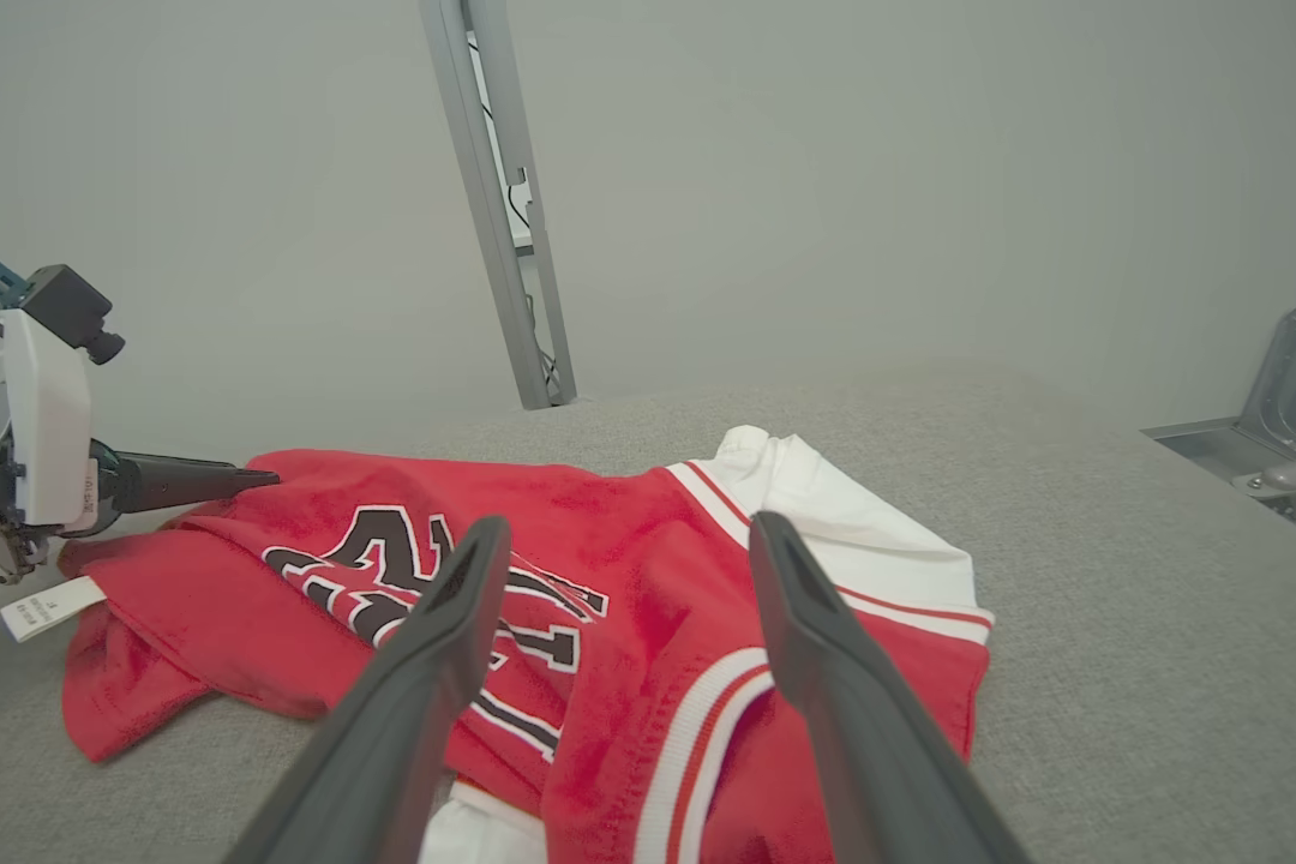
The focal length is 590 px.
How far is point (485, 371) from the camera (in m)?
0.696
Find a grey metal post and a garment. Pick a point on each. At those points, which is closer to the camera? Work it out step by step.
Grey metal post: at (502, 241), depth ≈ 63.0 cm
Garment: at (191, 625), depth ≈ 22.4 cm
Compare the depths: 22.4 < 63.0
Closer: garment
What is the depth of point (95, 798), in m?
0.186
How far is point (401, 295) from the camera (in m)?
0.644
